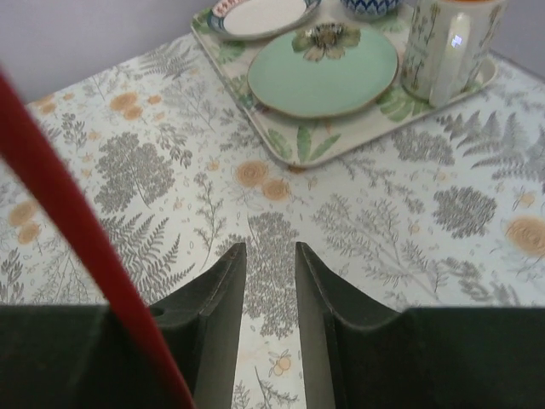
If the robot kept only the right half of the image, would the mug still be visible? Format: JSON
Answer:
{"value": "yes"}
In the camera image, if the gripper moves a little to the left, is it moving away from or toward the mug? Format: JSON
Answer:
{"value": "away from"}
